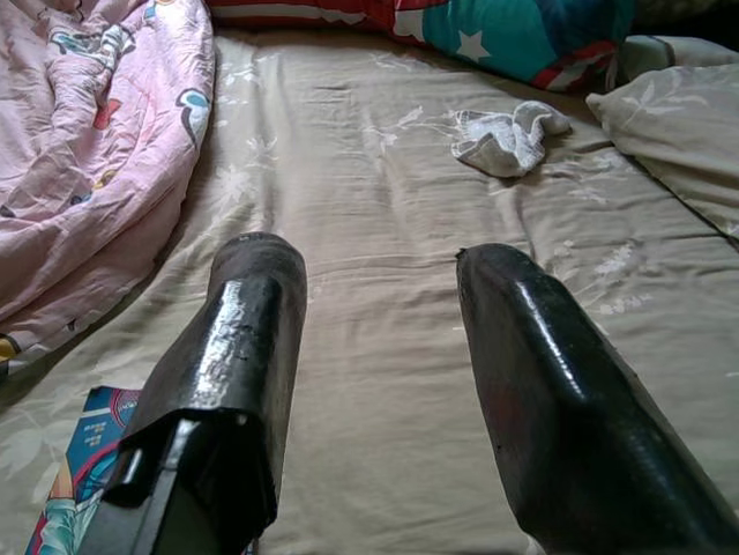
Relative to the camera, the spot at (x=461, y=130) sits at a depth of 72.1 centimetres.
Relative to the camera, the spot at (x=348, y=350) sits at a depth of 44.3 centimetres.
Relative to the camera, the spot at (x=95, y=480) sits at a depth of 34.2 centimetres.
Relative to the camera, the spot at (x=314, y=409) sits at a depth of 39.9 centimetres.
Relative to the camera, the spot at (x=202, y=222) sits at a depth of 54.8 centimetres.
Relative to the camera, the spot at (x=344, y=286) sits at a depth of 49.9 centimetres.
